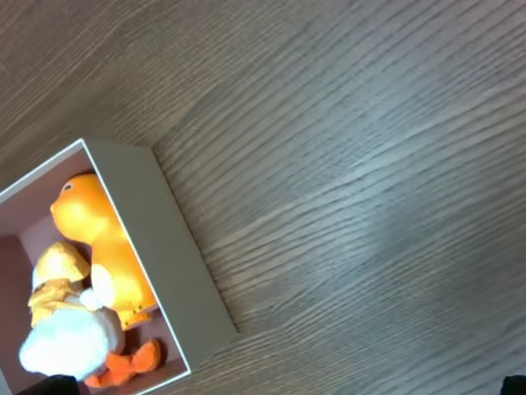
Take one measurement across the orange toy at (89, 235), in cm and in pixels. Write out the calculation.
Actual span ≈ 13.1 cm
Endpoints: (66, 183), (131, 326)
Apparent span = √((131 − 66)² + (326 − 183)²) = 157 px
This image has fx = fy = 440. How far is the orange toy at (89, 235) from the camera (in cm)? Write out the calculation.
Depth = focal length × actual span ÷ apparent span = 440 × 13.1 ÷ 157 = 36.7 cm
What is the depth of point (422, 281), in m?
0.351
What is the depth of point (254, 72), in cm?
37.2
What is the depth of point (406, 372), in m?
0.362
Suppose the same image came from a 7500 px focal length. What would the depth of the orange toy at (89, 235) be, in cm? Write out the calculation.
Depth = focal length × actual span ÷ apparent span = 7500 × 13.1 ÷ 157 = 625.8 cm
